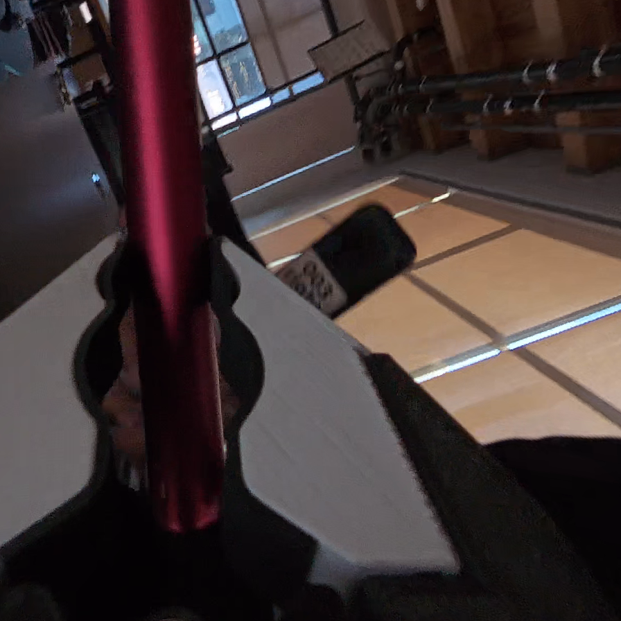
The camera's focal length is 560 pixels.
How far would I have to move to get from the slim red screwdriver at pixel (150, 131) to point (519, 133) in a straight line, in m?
5.322

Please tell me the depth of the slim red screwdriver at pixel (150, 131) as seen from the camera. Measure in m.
0.120

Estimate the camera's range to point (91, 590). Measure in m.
0.217

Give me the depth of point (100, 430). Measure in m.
0.075

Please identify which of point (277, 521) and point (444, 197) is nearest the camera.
point (277, 521)

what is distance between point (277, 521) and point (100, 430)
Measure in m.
0.027

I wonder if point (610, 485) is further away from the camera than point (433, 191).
no

